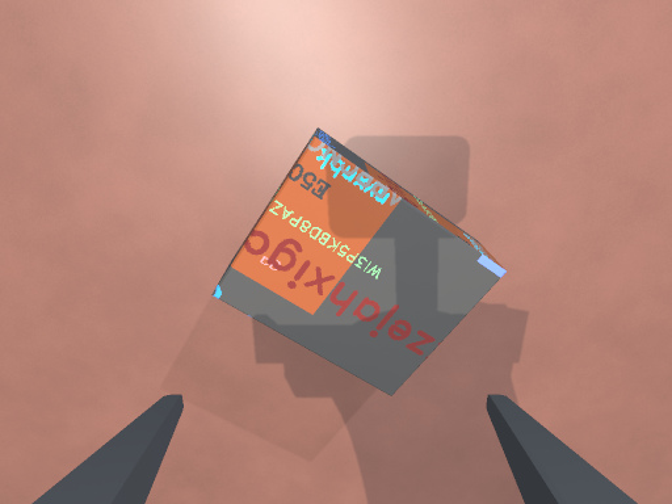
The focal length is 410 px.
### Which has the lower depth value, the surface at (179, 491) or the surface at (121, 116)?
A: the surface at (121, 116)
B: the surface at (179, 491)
A

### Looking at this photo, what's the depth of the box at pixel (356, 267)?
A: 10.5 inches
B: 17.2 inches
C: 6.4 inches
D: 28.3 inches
C

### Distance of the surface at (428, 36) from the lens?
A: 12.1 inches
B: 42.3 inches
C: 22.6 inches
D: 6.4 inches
D

